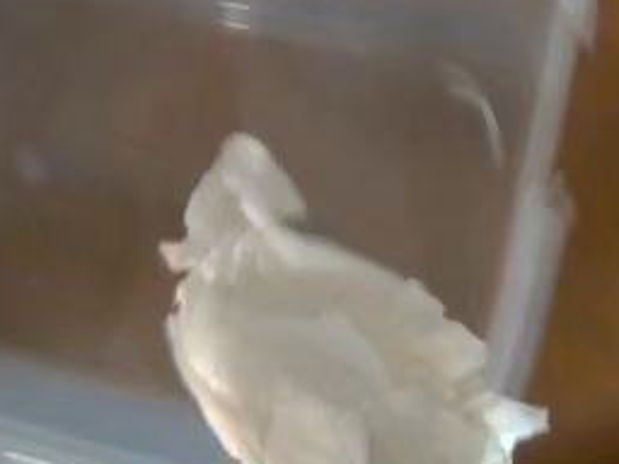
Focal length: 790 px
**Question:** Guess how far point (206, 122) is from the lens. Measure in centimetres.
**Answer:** 34.4cm

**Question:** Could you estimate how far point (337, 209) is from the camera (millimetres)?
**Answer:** 324mm

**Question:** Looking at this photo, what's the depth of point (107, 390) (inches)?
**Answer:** 13.3in

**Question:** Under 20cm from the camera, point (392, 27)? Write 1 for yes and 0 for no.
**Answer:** 0

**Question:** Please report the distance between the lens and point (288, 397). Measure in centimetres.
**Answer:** 12.2cm

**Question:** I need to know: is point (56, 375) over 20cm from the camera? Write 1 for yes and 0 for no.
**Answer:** 1

